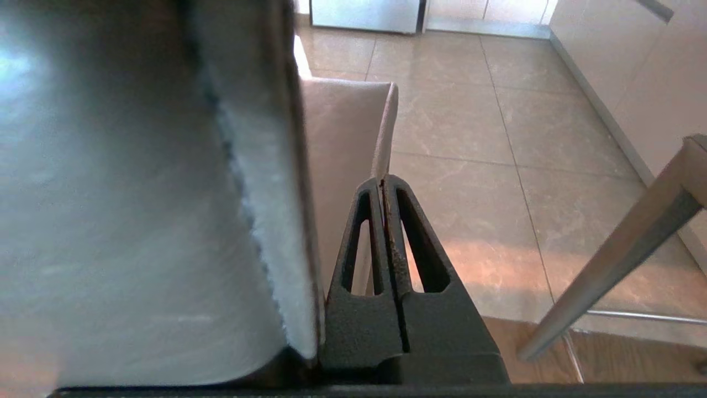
**From this vantage point, how far off is the spot at pixel (x=424, y=143)? In metres, please.**
1.38 metres

**Estimate depth: the spot at pixel (x=454, y=83). In metres, please.**
1.71 metres

**Checking: how far is the spot at pixel (x=679, y=73) from my camera right now? In metres, please.**
1.12 metres

**Is the spot at pixel (x=623, y=16) more in the foreground than the spot at pixel (x=662, y=139)? (Y/N)**
N

**How far does the camera sit from the spot at pixel (x=595, y=54)? In metres, please.**
1.66 metres

